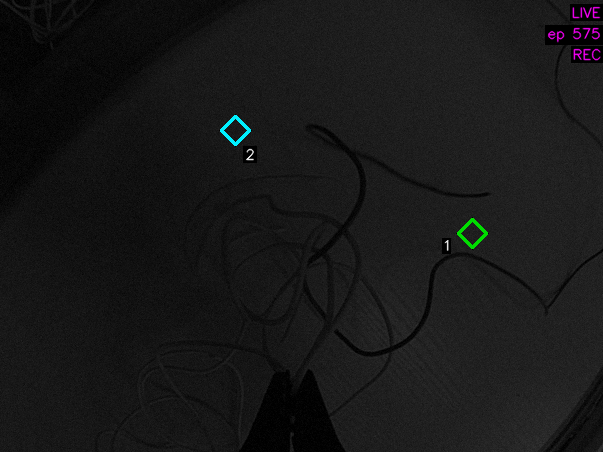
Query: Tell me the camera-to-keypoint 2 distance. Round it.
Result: 6 inches
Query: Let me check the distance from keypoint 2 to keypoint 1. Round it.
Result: 5 inches
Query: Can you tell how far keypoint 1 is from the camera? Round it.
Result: 6 inches
